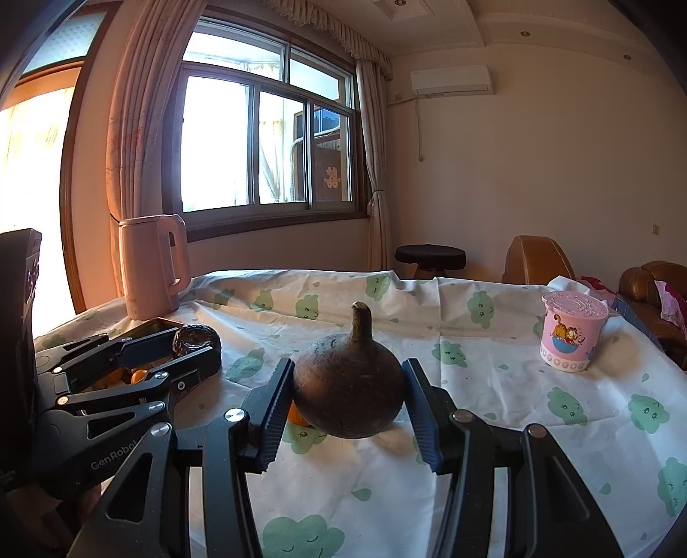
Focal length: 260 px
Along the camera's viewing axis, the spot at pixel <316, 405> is 9cm out.
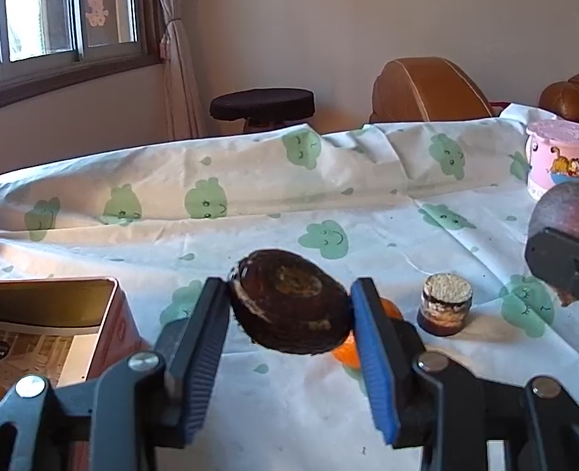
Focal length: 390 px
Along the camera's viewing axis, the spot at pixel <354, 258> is 32cm out.
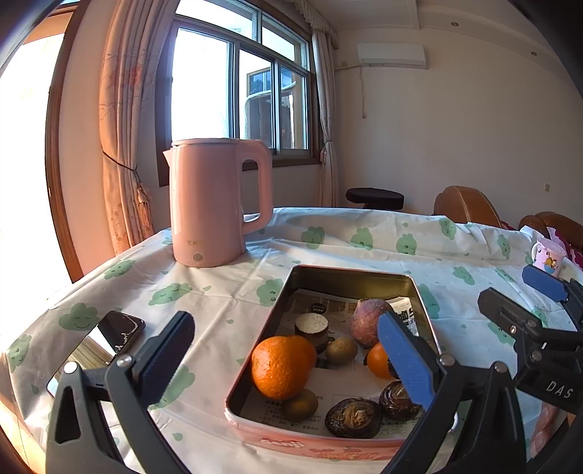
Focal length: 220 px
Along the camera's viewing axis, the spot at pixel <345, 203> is 248cm out.
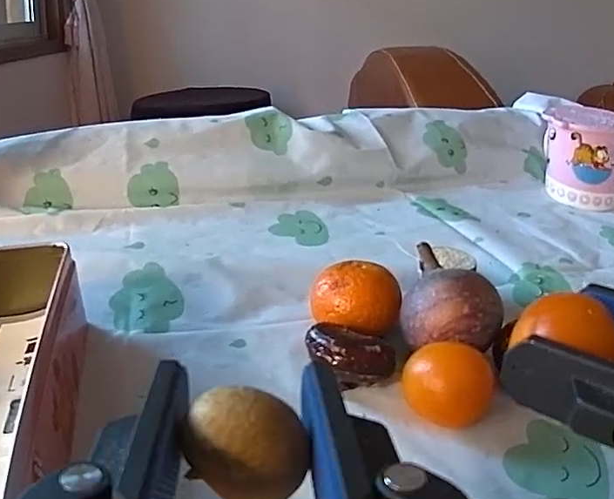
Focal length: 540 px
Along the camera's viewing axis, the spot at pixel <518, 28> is 237cm out.
